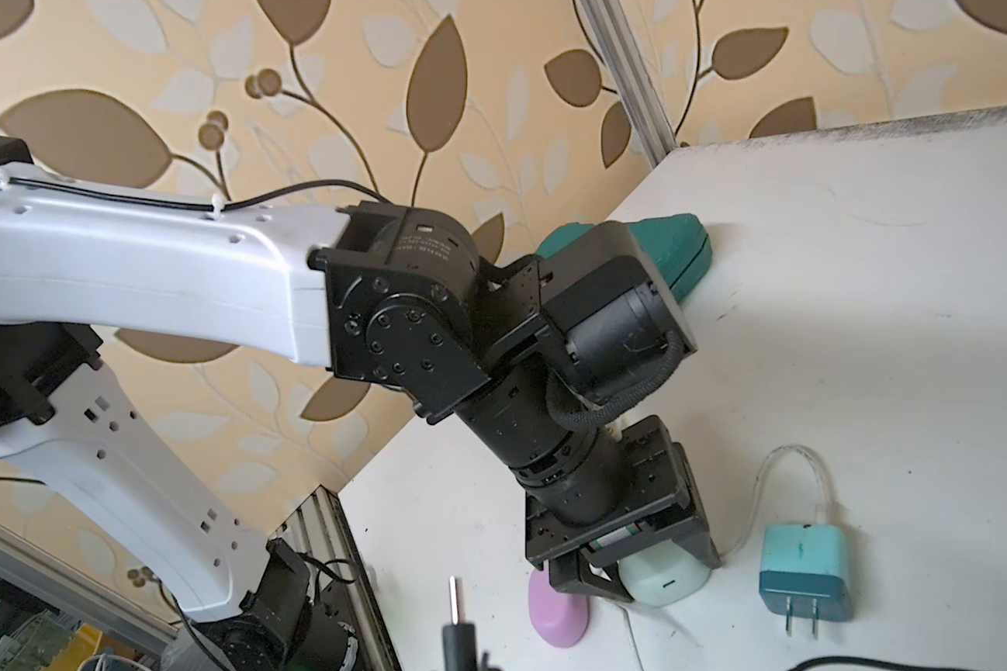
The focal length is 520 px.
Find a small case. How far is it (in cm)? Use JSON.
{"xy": [664, 580], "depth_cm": 34.1}
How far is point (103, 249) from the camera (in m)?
0.23
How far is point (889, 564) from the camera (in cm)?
29.0
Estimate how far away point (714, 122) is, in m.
0.72
